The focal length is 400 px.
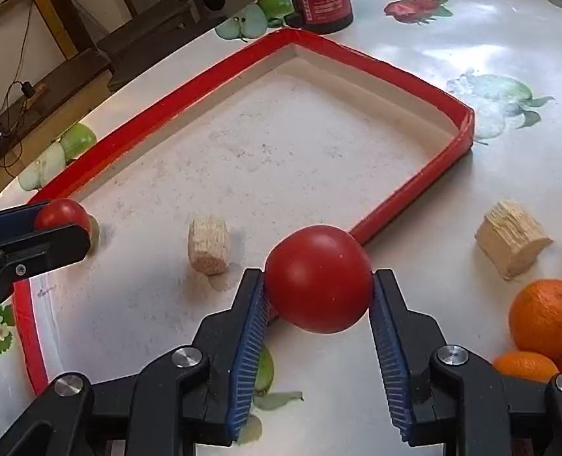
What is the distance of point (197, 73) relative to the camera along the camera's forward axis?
0.368 m

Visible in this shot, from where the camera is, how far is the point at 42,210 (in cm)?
17.8

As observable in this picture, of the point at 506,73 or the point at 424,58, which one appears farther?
the point at 424,58

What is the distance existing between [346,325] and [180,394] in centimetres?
5.6

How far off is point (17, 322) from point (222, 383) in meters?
0.206

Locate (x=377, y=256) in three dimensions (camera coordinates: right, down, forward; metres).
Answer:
(0.051, 0.016, 0.209)

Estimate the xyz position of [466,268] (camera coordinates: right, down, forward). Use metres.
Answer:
(0.094, 0.023, 0.189)

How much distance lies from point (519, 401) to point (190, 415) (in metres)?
0.067

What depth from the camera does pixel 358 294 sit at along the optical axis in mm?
112

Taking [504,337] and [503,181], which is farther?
[503,181]

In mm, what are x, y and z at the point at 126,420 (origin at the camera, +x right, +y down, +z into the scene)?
(-33, 41, 73)

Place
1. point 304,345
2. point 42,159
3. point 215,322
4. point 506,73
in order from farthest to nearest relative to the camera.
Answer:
point 42,159, point 506,73, point 304,345, point 215,322

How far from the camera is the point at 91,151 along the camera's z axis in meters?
0.298

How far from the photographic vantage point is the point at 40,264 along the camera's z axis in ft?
0.511

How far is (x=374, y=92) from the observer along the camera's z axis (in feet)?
0.924

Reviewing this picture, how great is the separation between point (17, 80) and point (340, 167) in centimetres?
211.2

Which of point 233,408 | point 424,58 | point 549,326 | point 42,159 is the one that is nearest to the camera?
point 233,408

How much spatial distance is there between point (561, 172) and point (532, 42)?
6.17 inches

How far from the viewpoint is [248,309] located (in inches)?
4.13

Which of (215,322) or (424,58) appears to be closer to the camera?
(215,322)

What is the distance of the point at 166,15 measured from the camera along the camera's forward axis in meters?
1.360

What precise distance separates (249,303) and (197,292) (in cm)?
12.7

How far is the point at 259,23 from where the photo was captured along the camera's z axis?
39.2cm
